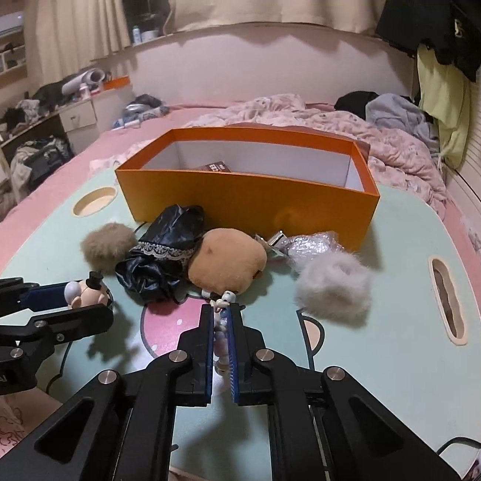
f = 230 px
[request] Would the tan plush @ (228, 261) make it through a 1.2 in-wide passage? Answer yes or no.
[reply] no
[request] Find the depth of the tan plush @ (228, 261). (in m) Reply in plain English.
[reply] Looking through the camera, the tan plush @ (228, 261) is about 0.152 m away.
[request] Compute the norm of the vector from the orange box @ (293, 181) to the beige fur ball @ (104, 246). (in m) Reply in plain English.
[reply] The 3D distance between the orange box @ (293, 181) and the beige fur ball @ (104, 246) comes to 0.158 m.
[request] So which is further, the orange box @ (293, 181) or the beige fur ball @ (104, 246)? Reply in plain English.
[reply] Comparing how far the orange box @ (293, 181) and the beige fur ball @ (104, 246) are from the camera, the farther is the beige fur ball.
